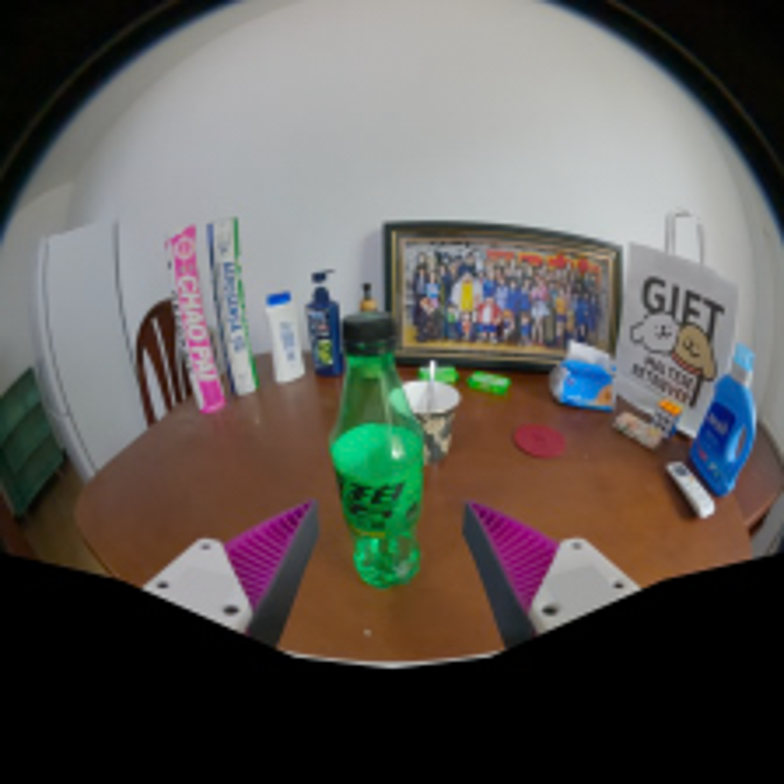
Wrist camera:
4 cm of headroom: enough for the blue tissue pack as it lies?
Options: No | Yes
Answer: No
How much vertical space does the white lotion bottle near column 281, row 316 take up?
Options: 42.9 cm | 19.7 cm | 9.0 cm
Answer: 19.7 cm
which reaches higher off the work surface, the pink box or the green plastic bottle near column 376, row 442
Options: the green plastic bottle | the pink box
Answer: the pink box
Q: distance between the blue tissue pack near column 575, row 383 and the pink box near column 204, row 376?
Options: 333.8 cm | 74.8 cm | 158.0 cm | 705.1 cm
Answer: 74.8 cm
